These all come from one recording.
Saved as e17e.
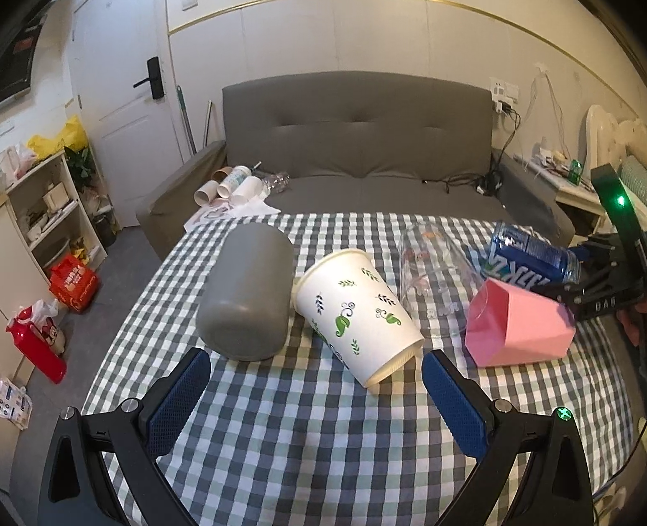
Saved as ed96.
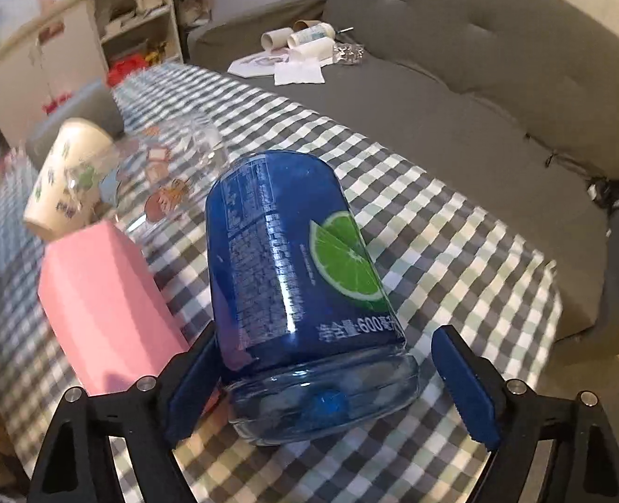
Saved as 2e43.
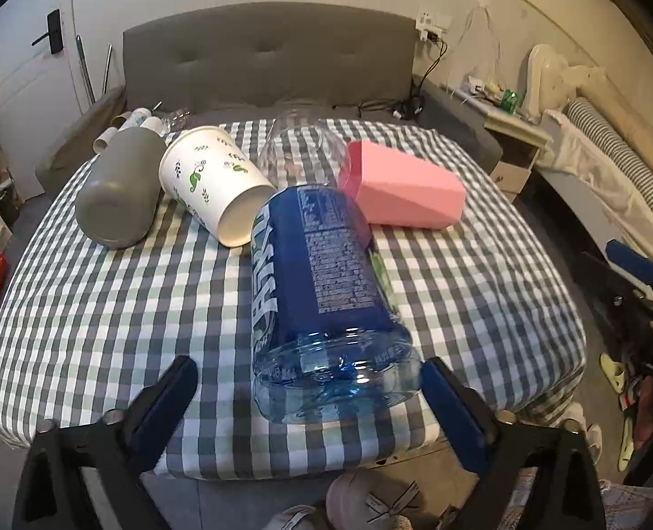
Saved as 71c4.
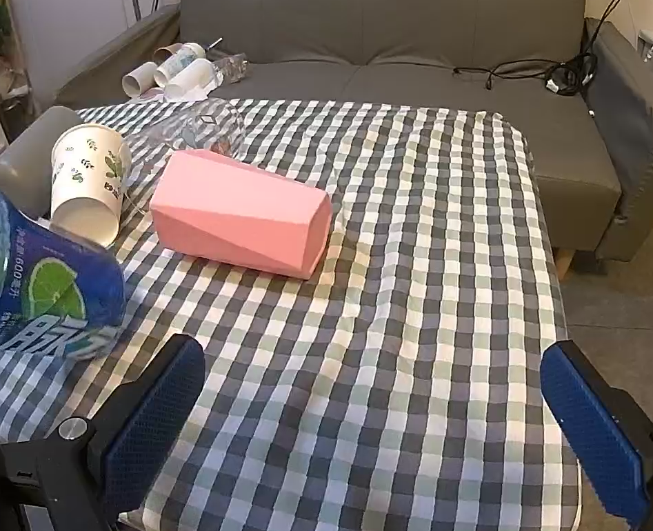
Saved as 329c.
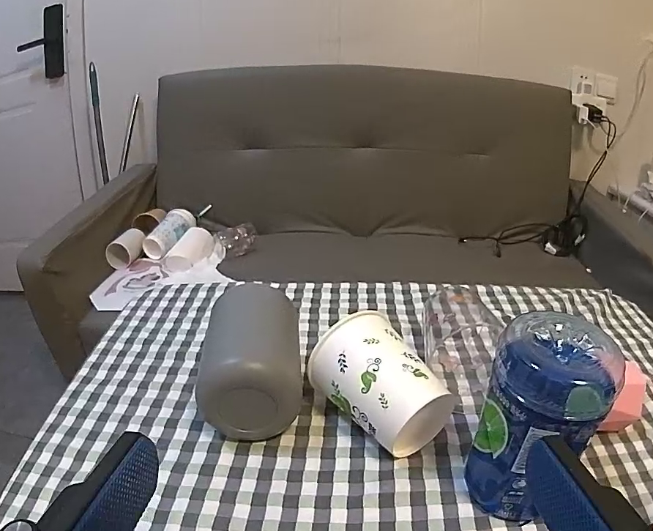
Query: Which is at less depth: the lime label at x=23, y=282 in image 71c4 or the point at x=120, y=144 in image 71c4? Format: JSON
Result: {"answer": "lime label at x=23, y=282 in image 71c4"}
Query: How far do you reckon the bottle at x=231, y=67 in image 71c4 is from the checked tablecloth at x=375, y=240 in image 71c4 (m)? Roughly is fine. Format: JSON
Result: {"answer_m": 0.88}
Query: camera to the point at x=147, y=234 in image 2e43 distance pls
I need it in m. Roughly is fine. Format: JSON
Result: {"answer_m": 0.20}
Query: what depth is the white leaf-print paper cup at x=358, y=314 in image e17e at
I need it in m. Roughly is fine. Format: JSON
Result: {"answer_m": 0.16}
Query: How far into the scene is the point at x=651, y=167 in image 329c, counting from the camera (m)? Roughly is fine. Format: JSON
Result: {"answer_m": 1.16}
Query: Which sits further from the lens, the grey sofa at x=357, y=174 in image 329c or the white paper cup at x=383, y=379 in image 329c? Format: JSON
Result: {"answer": "grey sofa"}
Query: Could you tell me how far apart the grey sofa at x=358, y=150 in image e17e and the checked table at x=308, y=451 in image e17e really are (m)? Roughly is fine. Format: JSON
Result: {"answer_m": 1.01}
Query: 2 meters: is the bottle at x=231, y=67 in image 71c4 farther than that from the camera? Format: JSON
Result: {"answer": false}
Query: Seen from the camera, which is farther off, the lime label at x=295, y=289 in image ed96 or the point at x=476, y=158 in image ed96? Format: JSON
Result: {"answer": "point at x=476, y=158 in image ed96"}
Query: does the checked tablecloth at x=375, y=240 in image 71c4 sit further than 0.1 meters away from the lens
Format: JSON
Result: {"answer": true}
